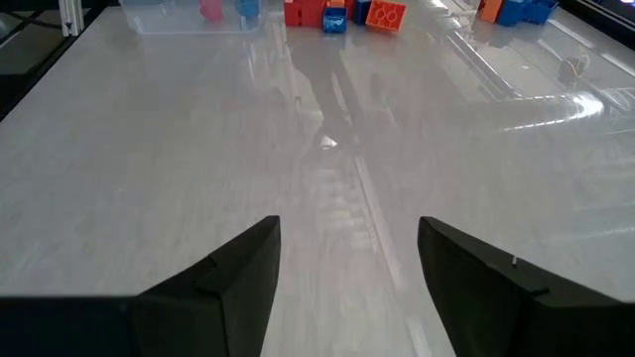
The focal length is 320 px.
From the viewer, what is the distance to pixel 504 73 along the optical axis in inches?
14.68

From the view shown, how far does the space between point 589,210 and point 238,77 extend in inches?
13.90

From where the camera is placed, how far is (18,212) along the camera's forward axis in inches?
9.63

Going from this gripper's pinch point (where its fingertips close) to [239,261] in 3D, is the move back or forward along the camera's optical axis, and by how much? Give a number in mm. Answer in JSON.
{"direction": "back", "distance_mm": 37}

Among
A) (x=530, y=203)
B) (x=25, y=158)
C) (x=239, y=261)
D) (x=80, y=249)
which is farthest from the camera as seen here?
(x=25, y=158)

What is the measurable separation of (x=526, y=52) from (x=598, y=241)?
0.943ft

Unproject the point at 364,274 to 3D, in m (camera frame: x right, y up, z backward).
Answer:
(0.032, -0.062, -0.207)

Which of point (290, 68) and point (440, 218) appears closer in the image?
point (440, 218)

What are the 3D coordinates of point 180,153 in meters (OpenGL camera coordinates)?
(-0.121, 0.022, -0.288)

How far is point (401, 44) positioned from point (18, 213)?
43.8cm

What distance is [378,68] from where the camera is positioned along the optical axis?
1.257 feet

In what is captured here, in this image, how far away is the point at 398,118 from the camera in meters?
0.317

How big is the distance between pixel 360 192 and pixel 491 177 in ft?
0.362

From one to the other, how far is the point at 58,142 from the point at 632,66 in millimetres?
633

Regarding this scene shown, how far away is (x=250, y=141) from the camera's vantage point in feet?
0.974

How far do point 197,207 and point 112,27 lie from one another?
403 mm

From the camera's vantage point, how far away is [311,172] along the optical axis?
0.269m

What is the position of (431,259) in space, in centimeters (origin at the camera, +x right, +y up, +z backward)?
(3.4, -2.4, -9.5)

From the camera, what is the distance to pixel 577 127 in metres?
0.305

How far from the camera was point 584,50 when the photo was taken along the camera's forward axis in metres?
0.411

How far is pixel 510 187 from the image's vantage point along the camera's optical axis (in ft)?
0.837

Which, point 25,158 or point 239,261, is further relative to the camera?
point 25,158

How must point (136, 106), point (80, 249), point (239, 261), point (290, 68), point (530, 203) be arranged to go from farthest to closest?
point (290, 68) > point (136, 106) > point (530, 203) > point (80, 249) > point (239, 261)

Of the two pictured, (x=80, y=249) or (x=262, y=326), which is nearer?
(x=262, y=326)

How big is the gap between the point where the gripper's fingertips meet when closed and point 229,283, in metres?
0.054

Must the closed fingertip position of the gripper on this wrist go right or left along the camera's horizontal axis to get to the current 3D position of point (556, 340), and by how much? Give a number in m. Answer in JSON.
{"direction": "right", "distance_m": 0.028}

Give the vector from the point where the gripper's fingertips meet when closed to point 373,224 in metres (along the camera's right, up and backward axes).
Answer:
(0.032, -0.015, -0.124)
